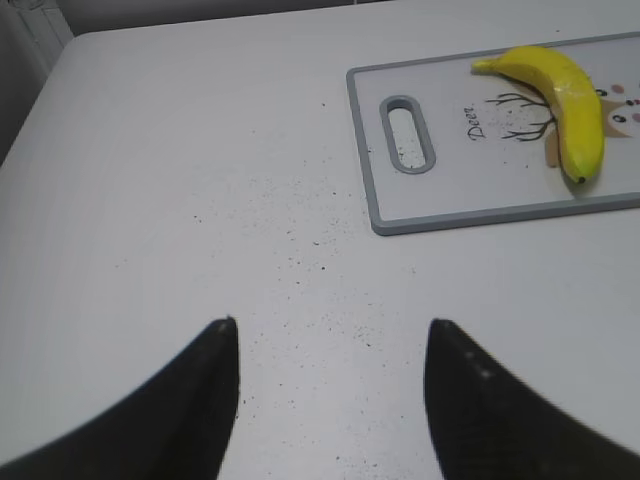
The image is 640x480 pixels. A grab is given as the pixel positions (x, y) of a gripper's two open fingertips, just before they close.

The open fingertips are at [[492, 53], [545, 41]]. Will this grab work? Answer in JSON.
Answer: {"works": false, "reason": "misses"}

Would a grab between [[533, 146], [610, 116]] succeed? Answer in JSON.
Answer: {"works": true}

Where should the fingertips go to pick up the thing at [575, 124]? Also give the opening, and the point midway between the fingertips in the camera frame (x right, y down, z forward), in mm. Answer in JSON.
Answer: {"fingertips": [[523, 114], [598, 86]], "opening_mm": 82, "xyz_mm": [222, -117, 462]}

